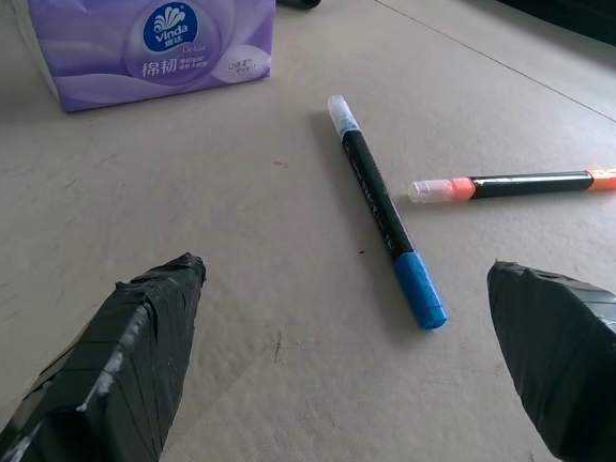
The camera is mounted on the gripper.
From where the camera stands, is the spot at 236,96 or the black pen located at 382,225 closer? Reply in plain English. The closer one is the black pen located at 382,225.
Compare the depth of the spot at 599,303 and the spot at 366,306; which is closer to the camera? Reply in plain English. The spot at 599,303 sits closer.
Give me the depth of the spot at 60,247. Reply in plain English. The depth is 0.150 metres.
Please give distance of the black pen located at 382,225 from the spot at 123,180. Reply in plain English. Approximately 0.112 metres.
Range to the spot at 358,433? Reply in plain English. Close to 0.129 metres.
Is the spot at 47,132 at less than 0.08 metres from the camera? no
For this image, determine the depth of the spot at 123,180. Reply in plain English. Its depth is about 0.175 metres.
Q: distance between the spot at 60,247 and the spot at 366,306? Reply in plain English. Best guess: 0.114 metres.
